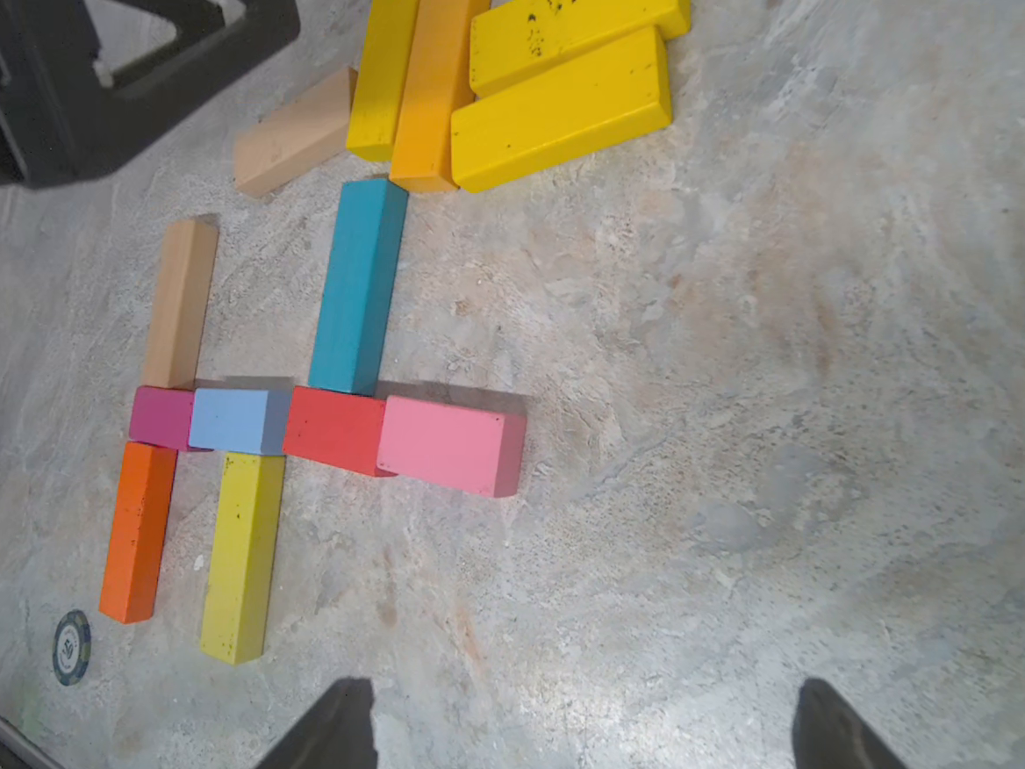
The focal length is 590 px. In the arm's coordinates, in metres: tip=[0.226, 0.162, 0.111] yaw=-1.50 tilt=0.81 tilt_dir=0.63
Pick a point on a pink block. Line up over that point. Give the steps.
Pink block: pixel (452, 447)
Spot straight below the gripper: (738, 604)
Offset right in the picture: about -0.101 m
Offset up in the picture: about 0.046 m
Picture right, in the arm's axes = (cos(yaw), sin(yaw)) = (cos(-1.50), sin(-1.50)) = (0.071, -0.997)
Picture up, in the arm's axes = (-sin(yaw), cos(yaw)) = (0.997, 0.071)
Move = offset right * picture right + offset up * picture up = -0.101 * (0.071, -0.997) + 0.046 * (0.997, 0.071) = (0.039, 0.104) m
New position = tip + move = (0.226, 0.162) + (0.039, 0.104) = (0.265, 0.266) m
Distance to move = sqrt(0.039^2 + 0.104^2) = 0.111 m
Lined up before the move (within 0.02 m)? 0.111 >= 0.02, so no
